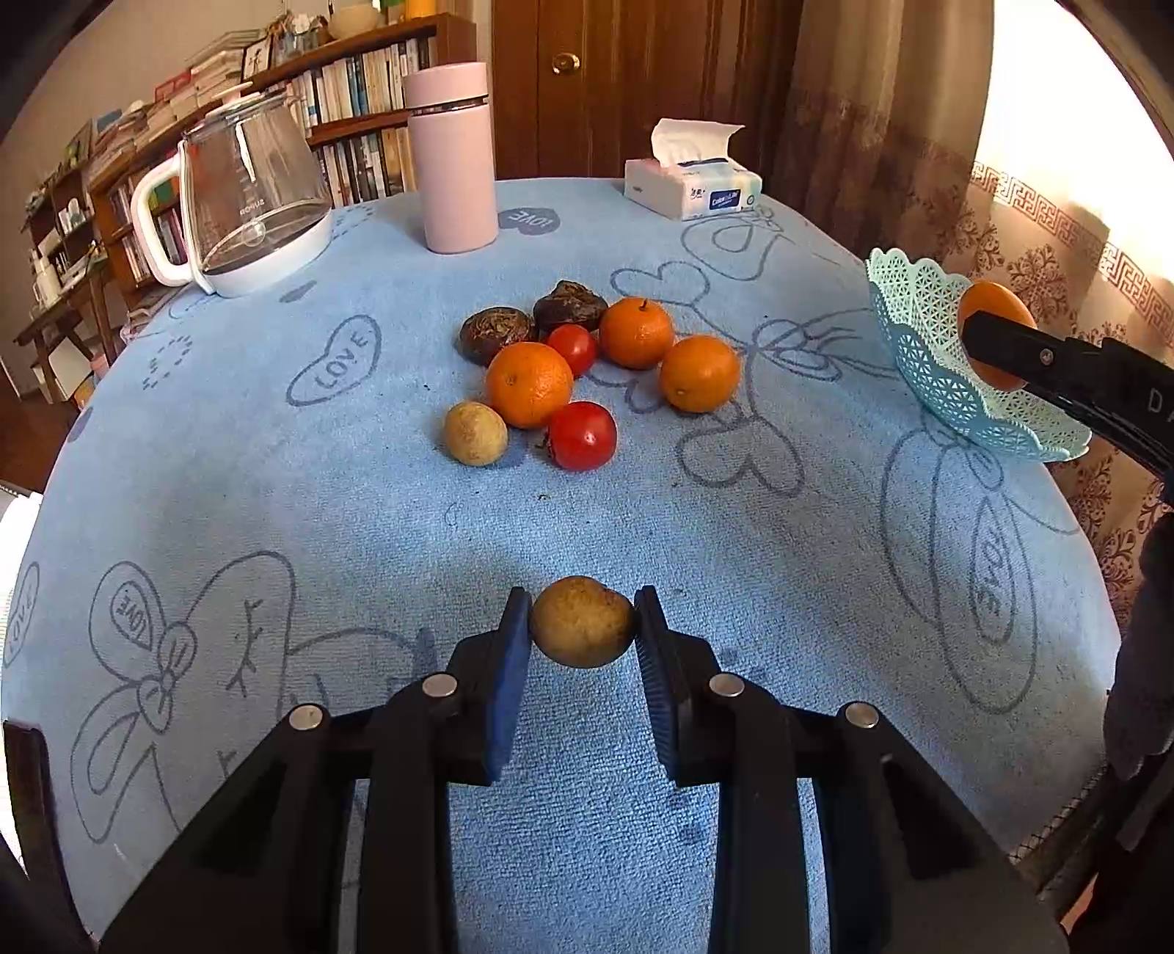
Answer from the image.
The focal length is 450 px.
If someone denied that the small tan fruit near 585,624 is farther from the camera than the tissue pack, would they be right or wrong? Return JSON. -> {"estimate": "right"}
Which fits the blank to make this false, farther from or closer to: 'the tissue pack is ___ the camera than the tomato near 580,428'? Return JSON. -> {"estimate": "closer to"}
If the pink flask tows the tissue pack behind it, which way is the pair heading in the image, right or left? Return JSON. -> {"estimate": "left"}
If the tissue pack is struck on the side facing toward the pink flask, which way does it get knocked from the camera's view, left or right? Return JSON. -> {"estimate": "right"}
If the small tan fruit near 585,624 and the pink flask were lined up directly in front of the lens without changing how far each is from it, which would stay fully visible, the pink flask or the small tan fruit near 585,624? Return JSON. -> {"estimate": "the small tan fruit"}
